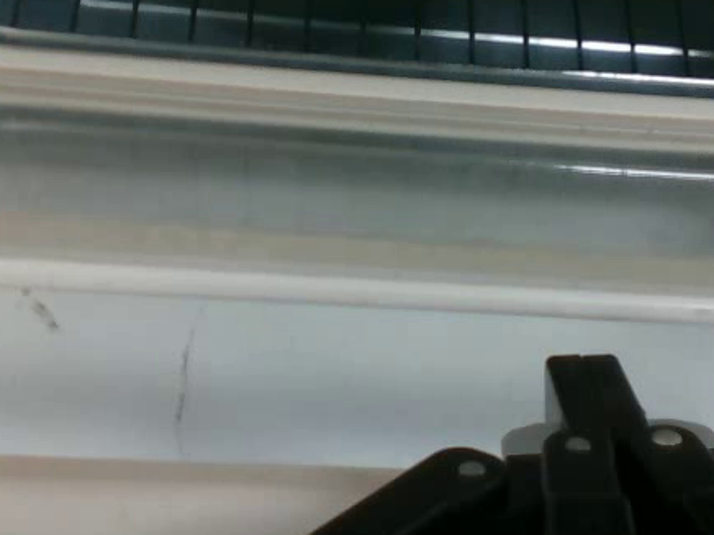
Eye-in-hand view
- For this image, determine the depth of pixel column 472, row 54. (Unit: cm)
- approx. 46.4 cm
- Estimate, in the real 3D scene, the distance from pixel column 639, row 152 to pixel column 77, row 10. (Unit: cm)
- approx. 25.0 cm
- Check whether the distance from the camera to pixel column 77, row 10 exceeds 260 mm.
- yes
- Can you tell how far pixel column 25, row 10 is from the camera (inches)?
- approx. 17.3 in
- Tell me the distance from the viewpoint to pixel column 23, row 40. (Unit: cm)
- approx. 42.9 cm
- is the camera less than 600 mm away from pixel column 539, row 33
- yes
